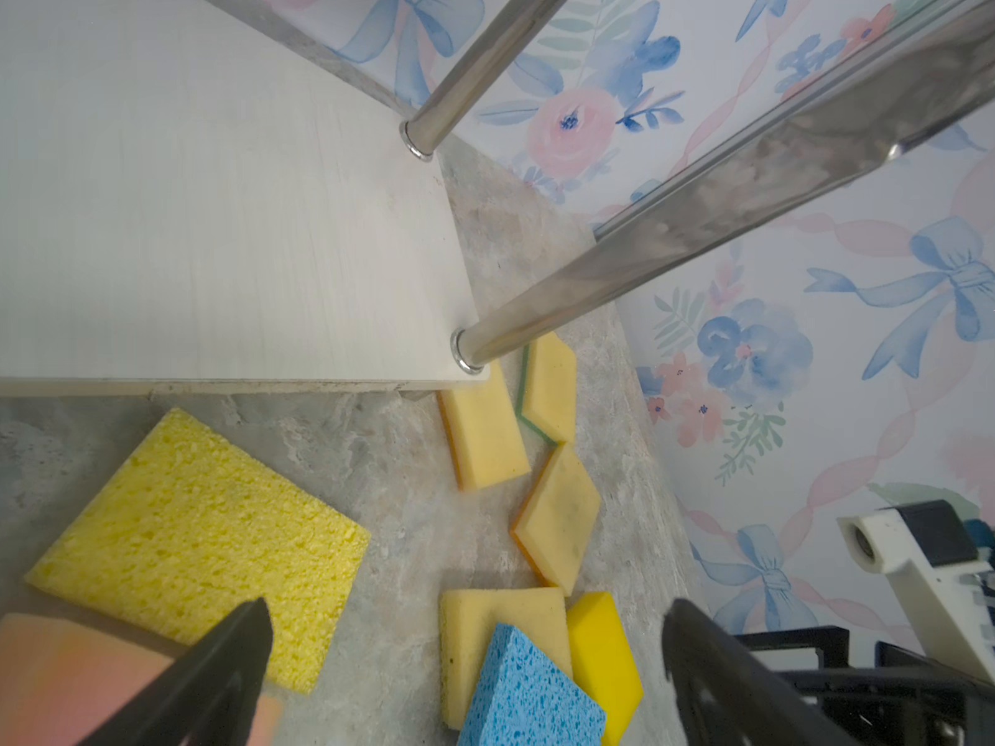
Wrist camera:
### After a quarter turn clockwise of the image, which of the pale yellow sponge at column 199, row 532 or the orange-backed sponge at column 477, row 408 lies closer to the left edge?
The pale yellow sponge

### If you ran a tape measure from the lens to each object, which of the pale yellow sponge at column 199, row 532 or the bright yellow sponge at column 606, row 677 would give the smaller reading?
The pale yellow sponge

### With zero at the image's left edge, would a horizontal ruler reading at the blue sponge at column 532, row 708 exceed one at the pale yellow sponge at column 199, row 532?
Yes

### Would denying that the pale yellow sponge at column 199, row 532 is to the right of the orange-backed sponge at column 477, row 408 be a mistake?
No

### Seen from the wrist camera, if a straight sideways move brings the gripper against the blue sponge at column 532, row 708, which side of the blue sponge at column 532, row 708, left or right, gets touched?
Left

